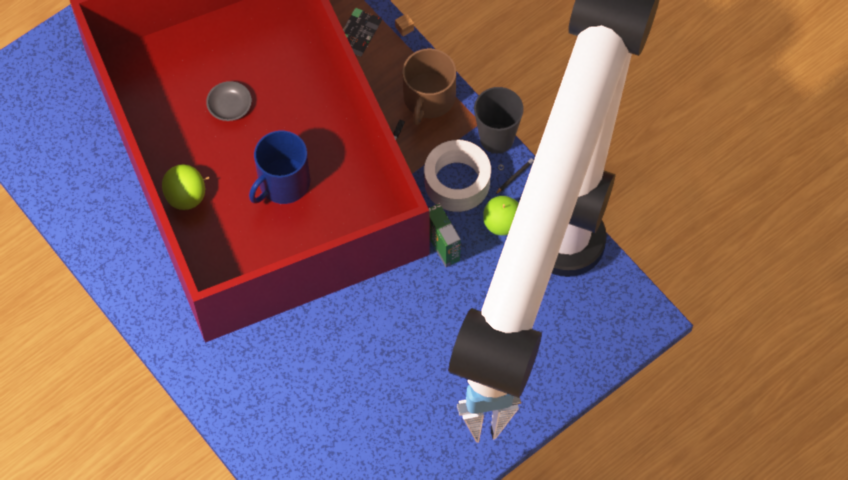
| camera depth of the mug located at (x=429, y=84) | 3.43 meters |
| the block located at (x=404, y=25) range from camera | 3.46 meters |
| deeper of the spot at pixel (x=429, y=8) and the cup located at (x=498, y=118) | the spot at pixel (x=429, y=8) |
| the card located at (x=361, y=30) depth value | 3.48 meters |
